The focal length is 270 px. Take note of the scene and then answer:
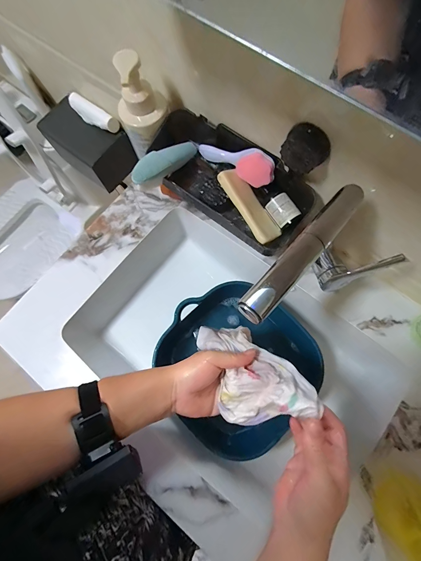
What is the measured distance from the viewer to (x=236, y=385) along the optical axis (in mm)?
335

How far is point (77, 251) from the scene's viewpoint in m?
0.52

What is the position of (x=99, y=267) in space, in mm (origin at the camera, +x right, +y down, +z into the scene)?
(-207, -24, 505)

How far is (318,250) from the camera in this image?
0.28 m

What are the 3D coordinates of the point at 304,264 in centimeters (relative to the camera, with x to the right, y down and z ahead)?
(9.5, -1.6, 27.5)

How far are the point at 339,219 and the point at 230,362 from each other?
8.19 inches

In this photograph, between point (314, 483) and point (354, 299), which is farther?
point (354, 299)

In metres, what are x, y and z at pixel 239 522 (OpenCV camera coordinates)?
(0.041, 0.347, 0.390)

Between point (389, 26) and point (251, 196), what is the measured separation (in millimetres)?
313

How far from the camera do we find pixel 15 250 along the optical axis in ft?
4.18

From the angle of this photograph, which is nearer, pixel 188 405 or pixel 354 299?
pixel 188 405

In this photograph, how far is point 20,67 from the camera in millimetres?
773

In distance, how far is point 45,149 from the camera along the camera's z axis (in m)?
0.92

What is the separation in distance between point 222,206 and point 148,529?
0.45 meters

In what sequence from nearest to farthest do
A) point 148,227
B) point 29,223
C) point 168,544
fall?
point 168,544
point 148,227
point 29,223

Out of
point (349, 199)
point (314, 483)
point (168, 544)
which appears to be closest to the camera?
point (314, 483)

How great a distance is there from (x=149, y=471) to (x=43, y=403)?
22.9cm

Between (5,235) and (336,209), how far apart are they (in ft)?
4.82

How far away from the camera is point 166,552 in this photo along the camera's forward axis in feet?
1.17

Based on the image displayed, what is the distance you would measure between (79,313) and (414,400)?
576 millimetres

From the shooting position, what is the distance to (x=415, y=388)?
0.42m

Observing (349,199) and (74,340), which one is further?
(74,340)

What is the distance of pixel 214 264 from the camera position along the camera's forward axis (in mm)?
610
